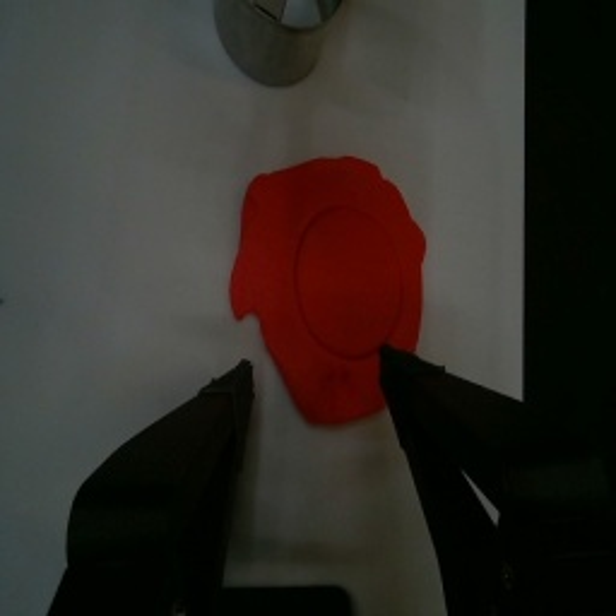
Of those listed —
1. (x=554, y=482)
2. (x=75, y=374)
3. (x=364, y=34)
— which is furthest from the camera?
(x=364, y=34)

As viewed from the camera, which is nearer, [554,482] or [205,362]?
[554,482]

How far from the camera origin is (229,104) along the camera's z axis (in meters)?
0.174

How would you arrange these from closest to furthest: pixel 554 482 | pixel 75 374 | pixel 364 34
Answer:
pixel 554 482 < pixel 75 374 < pixel 364 34

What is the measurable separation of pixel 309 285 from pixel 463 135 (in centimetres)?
12.1

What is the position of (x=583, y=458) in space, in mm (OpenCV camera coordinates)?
(54, 21, 73)

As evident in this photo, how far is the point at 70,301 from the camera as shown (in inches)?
5.85

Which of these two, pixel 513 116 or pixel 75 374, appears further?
pixel 513 116

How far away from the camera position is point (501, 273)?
0.219 meters

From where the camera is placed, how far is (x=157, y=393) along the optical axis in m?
0.157

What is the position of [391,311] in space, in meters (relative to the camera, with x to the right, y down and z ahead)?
(0.039, -0.001, 0.180)

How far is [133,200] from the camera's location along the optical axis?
0.518 feet

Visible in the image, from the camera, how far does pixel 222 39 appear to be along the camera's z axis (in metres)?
0.170

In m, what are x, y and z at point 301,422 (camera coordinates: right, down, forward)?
(-0.004, 0.037, 0.169)

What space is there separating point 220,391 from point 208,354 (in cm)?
5.4

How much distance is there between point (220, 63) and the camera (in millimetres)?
173

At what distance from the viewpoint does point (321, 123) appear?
0.186m

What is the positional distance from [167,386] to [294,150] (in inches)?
3.93

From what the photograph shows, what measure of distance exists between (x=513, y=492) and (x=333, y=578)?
121 mm

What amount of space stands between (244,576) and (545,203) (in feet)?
0.729

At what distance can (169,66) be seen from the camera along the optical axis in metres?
0.166
